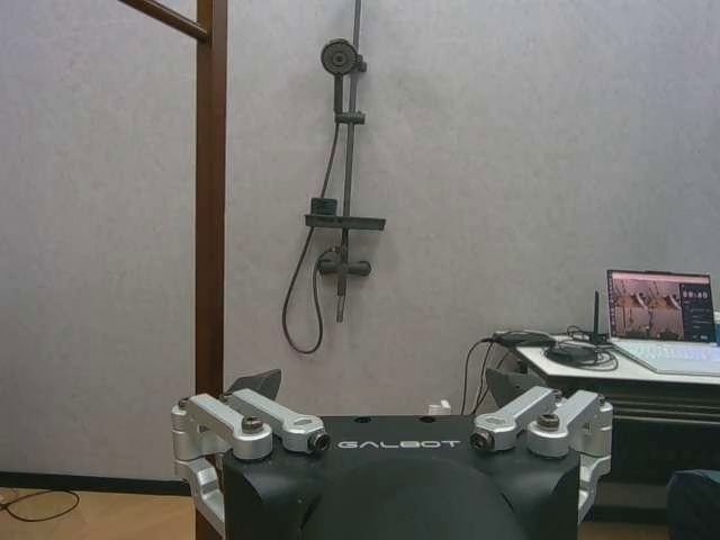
From the camera, how far is point x=47, y=309? (Unit: m) Reply in plain English. -> The camera is 1.70 metres from point x=47, y=309.
From this vantage point, how far off is point x=619, y=172? (Unit: m) Reply in plain English. -> I'd say 1.62 metres.
Distance from point x=47, y=309 to point x=642, y=159? (Unit: m) Reply in plain English. -> Looks like 2.32 metres.
Along the viewing direction, how far away is point x=69, y=226? (Unit: m) Reply in plain English. -> Point x=69, y=226 sits about 1.67 metres away.
How far away from the viewer does point x=478, y=192 sit? (Unit: m) Reply in plain English. -> 1.63 metres, roughly.
What's the distance to point x=83, y=236 from the camera position? (Unit: m) Reply in plain English. -> It's about 1.67 metres away.
Report the depth value at point x=48, y=489. (Unit: m) Reply in plain English. -> That's 1.75 metres.
